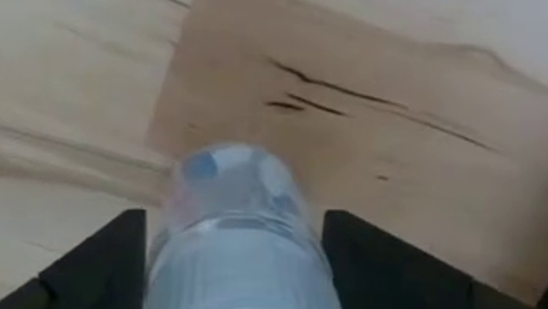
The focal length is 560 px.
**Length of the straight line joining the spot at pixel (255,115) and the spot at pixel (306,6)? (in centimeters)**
2.7 cm.

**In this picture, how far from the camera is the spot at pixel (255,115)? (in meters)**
0.131 m.

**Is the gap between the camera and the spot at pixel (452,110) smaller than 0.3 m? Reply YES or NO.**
YES.

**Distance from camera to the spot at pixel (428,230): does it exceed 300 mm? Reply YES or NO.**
NO.

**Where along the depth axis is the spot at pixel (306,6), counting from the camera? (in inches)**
4.9 in.

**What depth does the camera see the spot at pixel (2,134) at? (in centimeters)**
12.5 cm.

